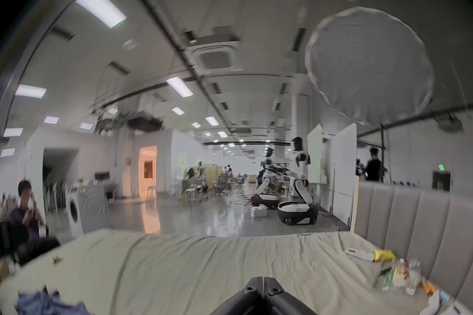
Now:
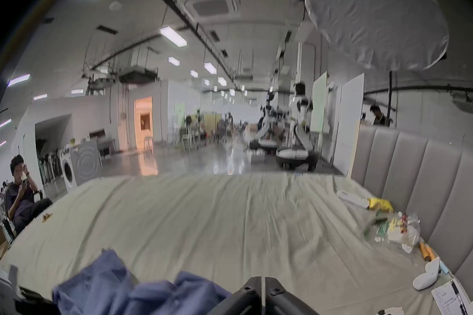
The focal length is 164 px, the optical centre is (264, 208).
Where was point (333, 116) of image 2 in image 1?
[329, 166]
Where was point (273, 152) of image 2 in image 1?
[275, 207]
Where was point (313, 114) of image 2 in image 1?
[310, 166]
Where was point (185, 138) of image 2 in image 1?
[188, 191]
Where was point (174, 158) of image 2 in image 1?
[177, 210]
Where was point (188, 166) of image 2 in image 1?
[190, 219]
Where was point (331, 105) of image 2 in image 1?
[327, 155]
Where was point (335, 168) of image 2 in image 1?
[335, 217]
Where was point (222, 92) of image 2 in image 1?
[222, 144]
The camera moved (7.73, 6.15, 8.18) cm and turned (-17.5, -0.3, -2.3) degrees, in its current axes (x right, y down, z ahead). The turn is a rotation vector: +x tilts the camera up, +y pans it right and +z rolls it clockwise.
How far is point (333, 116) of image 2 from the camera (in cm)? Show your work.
Same point in image 1: (329, 166)
Lens distortion: too large to triangulate
Depth by eye ≈ 305.0 cm
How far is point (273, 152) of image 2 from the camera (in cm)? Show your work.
Same point in image 1: (275, 207)
Lens distortion: small
With the camera's turn undone = (275, 207) rotated by (17.5, 0.3, 2.3) degrees = (278, 156)
Shift in x = 278 - 273 = 5 px, too small to triangulate
Depth by eye ≈ 370.8 cm
